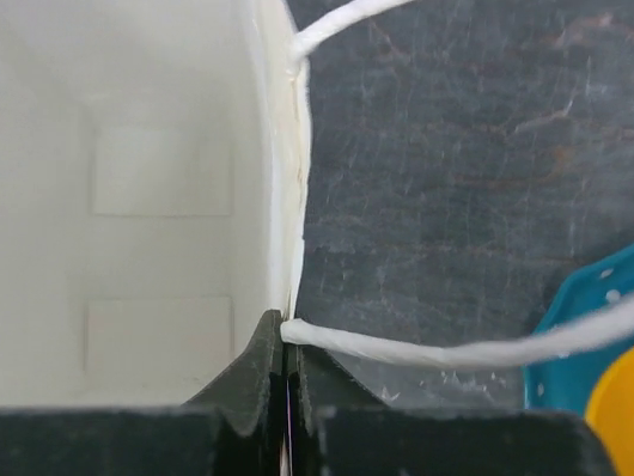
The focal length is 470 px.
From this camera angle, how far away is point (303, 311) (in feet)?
1.17

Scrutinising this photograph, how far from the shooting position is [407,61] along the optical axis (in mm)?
360

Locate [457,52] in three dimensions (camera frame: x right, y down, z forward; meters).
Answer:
(0.102, -0.135, 0.349)

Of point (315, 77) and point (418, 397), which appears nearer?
point (418, 397)

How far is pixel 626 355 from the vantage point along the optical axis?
230 mm

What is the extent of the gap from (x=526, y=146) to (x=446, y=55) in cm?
9.0

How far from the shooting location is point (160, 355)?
0.861 ft

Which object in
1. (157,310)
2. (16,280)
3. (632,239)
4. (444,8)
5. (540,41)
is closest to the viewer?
(16,280)

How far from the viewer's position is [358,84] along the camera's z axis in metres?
0.37

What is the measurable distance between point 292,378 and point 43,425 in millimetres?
63

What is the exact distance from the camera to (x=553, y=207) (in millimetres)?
313

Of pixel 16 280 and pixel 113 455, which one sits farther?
pixel 16 280

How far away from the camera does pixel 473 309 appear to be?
318mm

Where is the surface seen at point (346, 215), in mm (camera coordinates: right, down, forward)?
(22, -16, 356)

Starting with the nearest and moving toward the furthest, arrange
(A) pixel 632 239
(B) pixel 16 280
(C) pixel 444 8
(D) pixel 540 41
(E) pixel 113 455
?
(E) pixel 113 455
(B) pixel 16 280
(A) pixel 632 239
(D) pixel 540 41
(C) pixel 444 8

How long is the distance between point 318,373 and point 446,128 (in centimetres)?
28.6

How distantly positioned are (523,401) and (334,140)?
0.23m

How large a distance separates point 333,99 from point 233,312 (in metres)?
0.19

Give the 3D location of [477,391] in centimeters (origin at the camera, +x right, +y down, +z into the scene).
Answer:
(10.6, 10.2, 30.9)

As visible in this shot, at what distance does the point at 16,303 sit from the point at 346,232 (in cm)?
21.9

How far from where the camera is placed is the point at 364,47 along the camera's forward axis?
373 millimetres

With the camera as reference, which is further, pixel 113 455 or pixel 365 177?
pixel 365 177

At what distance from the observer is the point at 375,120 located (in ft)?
1.18
